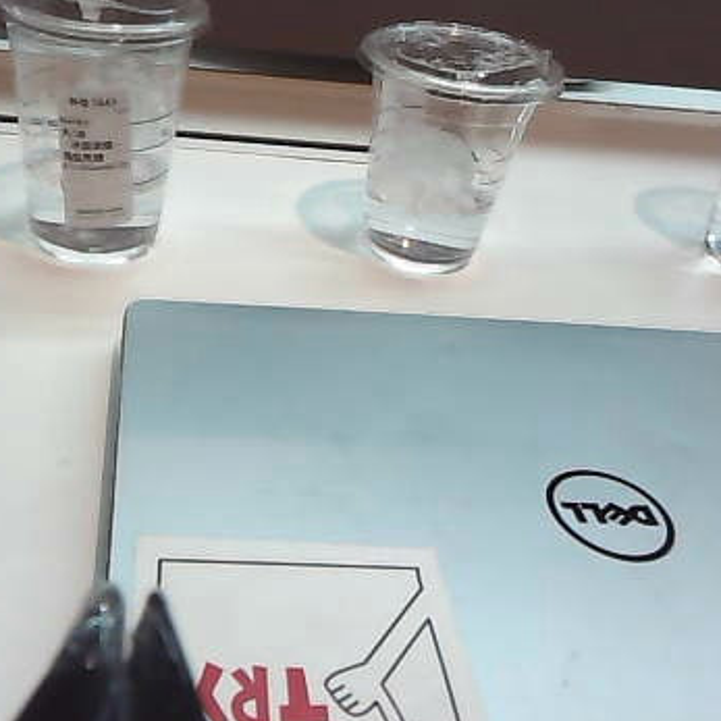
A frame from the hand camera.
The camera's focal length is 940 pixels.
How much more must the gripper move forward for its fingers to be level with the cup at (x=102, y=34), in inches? 12.7 inches more.
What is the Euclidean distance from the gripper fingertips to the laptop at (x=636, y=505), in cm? About 27.1 centimetres straight-line.
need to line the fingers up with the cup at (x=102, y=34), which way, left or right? That's left.
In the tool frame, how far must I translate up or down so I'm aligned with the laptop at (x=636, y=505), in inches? The gripper should go 5.9 inches down.
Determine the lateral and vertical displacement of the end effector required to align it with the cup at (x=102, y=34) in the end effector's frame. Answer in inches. Move 1.7 inches left and 1.3 inches down.
